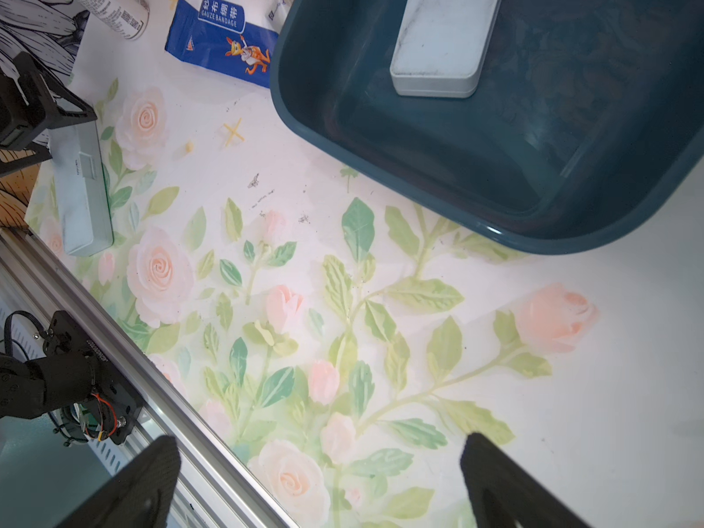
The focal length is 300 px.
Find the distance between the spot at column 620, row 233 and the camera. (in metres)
It's roughly 0.163 metres from the lens.

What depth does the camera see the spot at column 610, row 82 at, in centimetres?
Its depth is about 22.6 centimetres.

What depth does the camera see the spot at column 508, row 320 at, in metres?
About 0.239 metres from the camera.

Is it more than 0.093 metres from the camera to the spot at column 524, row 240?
Yes.

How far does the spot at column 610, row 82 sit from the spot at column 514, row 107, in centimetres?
Close to 5.5 centimetres.

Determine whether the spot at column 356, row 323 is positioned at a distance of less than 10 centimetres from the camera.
No.

